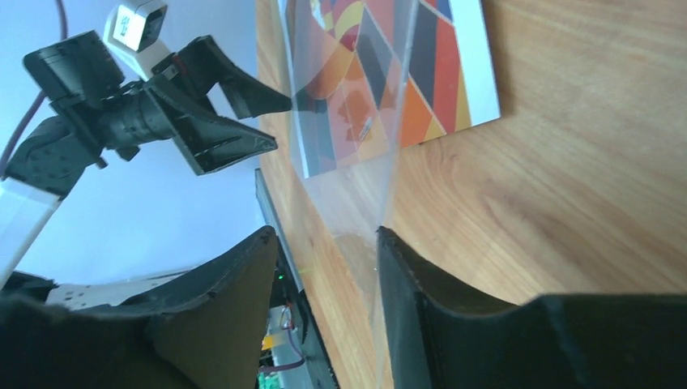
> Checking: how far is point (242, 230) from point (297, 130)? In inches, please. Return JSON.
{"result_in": 22.2}
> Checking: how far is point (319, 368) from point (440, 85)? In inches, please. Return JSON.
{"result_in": 18.1}
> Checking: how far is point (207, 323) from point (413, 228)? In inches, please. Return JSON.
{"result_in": 6.4}
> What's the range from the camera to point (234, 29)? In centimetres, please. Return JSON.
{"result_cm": 62.5}
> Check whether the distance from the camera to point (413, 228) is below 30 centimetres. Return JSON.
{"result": true}
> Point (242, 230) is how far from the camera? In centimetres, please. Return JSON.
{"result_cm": 92.1}
